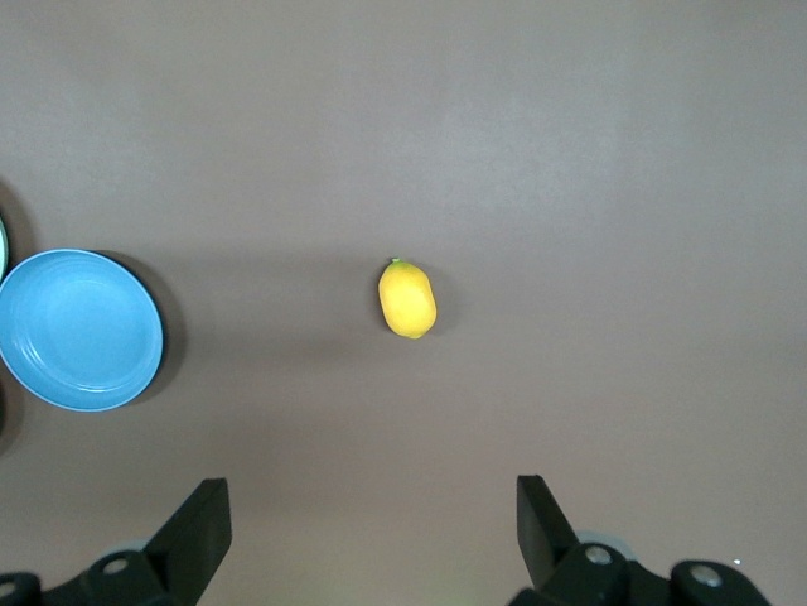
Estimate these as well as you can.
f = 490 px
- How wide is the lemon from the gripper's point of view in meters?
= 0.057
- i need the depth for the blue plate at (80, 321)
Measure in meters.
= 0.584
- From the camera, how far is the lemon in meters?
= 0.530
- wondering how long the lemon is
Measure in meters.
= 0.091
